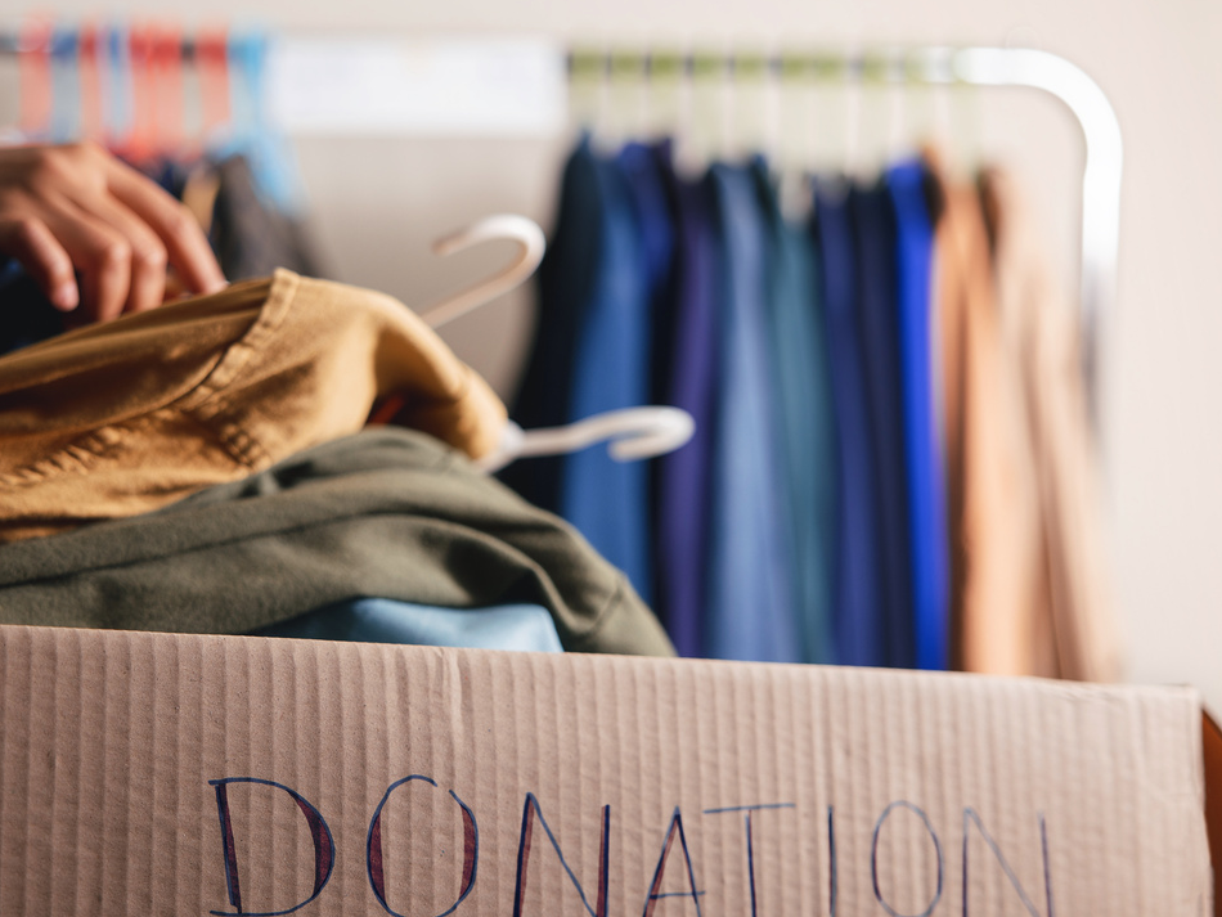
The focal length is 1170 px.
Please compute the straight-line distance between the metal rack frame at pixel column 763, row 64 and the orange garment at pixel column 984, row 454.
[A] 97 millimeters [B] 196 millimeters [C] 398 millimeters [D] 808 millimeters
C

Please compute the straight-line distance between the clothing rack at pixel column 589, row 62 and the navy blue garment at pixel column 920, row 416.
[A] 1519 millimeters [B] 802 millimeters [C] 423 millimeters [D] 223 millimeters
C

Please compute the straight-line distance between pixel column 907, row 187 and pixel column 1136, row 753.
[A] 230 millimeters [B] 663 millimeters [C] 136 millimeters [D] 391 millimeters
B

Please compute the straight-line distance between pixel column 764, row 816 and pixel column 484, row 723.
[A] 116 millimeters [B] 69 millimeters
A

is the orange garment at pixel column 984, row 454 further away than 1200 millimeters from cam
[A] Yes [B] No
B

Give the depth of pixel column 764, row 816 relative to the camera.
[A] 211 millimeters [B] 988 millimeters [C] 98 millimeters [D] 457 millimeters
D

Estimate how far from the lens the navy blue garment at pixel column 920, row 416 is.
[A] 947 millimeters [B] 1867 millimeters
A

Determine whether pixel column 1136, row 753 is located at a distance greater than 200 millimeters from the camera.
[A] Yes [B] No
A

